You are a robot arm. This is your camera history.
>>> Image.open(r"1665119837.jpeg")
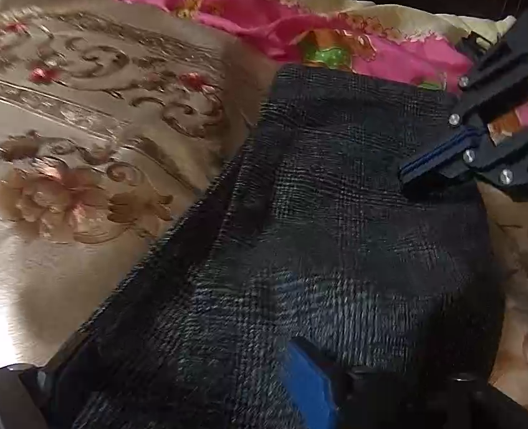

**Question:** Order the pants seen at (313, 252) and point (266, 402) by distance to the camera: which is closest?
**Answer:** Point (266, 402).

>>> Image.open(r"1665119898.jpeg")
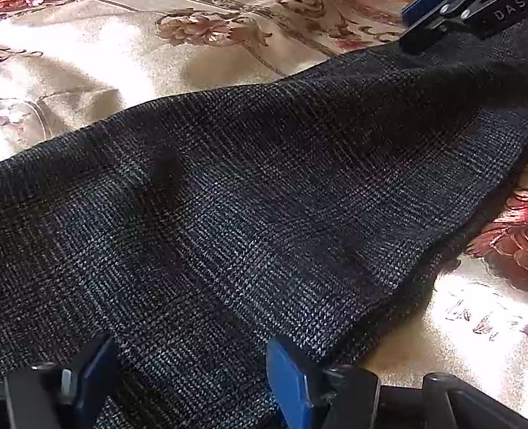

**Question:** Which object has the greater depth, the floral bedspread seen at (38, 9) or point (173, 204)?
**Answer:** The floral bedspread seen at (38, 9).

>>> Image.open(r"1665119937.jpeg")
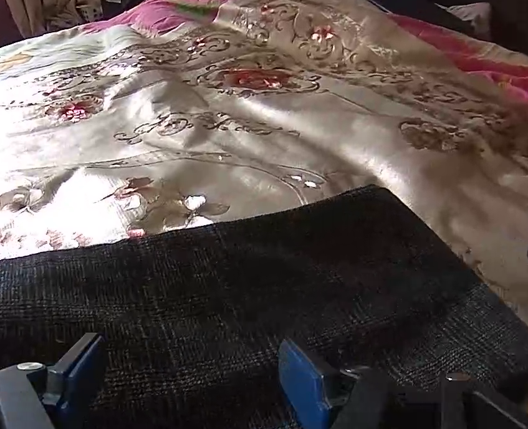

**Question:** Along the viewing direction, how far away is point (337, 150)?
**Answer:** Approx. 461 millimeters.

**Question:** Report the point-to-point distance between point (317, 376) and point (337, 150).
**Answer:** Approx. 376 millimeters.

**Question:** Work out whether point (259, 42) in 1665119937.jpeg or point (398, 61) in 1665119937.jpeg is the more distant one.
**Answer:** Point (259, 42) in 1665119937.jpeg.

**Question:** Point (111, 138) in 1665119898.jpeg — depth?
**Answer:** Approx. 230 millimeters.

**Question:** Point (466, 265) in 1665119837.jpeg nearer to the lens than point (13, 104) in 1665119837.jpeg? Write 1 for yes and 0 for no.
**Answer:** 1

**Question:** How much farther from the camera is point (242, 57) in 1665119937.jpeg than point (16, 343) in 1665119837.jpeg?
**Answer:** 556 millimeters.

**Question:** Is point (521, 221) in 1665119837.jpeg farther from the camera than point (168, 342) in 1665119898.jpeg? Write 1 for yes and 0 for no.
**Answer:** 1

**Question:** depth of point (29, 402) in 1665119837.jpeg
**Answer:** Approx. 75 millimeters.

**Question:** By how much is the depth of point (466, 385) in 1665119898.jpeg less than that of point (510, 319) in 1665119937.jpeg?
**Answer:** 126 millimeters.

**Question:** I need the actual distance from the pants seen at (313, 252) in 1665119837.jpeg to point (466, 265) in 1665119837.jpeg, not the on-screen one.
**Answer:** Approx. 78 millimeters.

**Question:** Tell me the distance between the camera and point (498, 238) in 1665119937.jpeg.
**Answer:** Approx. 324 millimeters.

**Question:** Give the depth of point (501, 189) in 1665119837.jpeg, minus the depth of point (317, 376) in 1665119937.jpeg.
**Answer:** 113 millimeters.

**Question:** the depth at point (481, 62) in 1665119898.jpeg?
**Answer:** Approx. 302 millimeters.

